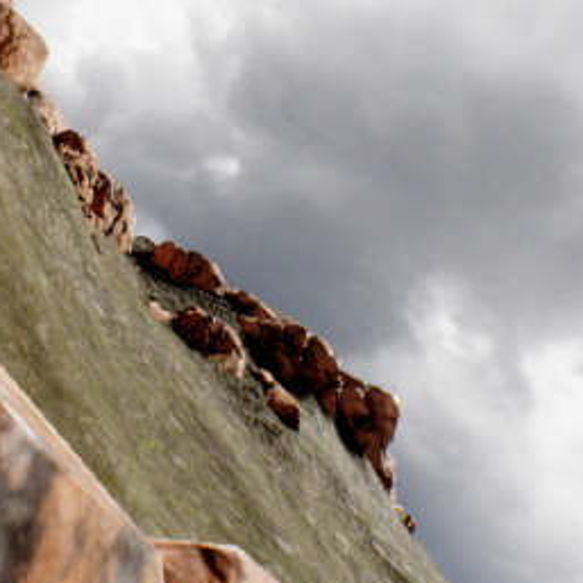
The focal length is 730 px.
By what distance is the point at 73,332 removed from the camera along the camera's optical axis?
3057 centimetres

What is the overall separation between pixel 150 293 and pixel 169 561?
5117 cm

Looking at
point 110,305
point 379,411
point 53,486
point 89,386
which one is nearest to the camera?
point 53,486

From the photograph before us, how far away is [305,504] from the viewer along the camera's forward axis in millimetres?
47587

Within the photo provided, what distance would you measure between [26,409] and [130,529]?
1214 mm

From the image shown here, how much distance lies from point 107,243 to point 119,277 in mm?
7015

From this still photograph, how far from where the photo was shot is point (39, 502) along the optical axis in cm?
423

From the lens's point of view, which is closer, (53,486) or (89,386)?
(53,486)

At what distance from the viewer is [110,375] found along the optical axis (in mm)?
31904

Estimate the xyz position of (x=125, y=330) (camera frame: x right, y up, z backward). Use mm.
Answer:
(-9860, -2059, -42373)

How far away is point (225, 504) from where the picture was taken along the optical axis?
32740 millimetres

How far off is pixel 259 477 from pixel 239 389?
1310 cm

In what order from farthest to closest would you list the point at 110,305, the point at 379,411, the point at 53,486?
the point at 379,411, the point at 110,305, the point at 53,486

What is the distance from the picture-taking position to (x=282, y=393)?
5771 cm

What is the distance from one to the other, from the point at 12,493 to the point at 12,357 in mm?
19730

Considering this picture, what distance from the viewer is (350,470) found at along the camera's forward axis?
66268 millimetres

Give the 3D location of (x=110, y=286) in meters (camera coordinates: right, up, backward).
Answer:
(-12.44, 0.43, -48.37)

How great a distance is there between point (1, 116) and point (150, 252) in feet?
101

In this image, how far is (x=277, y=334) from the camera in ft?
220

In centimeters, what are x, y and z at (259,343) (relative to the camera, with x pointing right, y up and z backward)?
(-329, -401, -6512)

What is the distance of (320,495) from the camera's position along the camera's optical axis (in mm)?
51748

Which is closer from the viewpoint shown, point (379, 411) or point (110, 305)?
point (110, 305)
